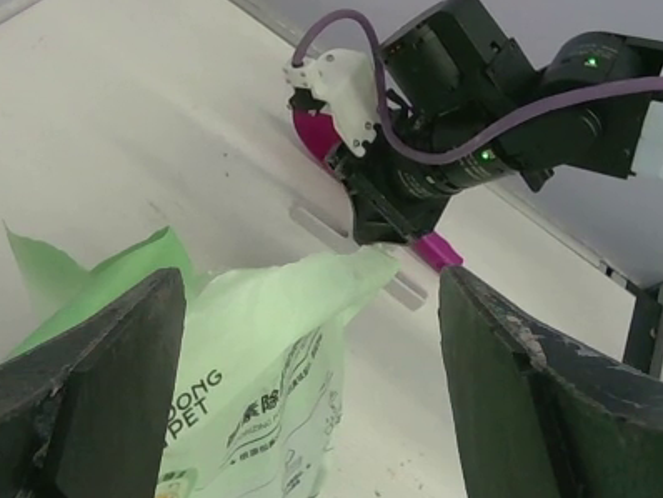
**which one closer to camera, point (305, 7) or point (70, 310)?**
point (70, 310)

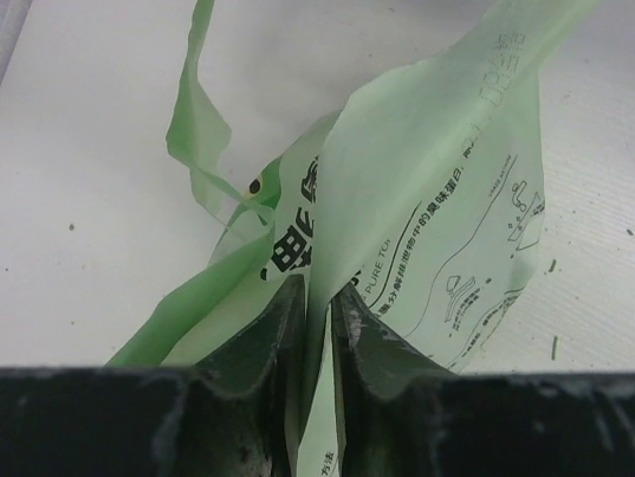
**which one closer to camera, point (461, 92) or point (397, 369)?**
point (397, 369)

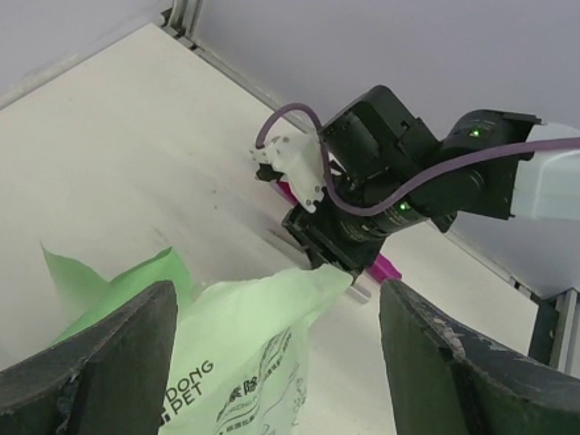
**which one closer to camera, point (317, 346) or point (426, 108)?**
point (317, 346)

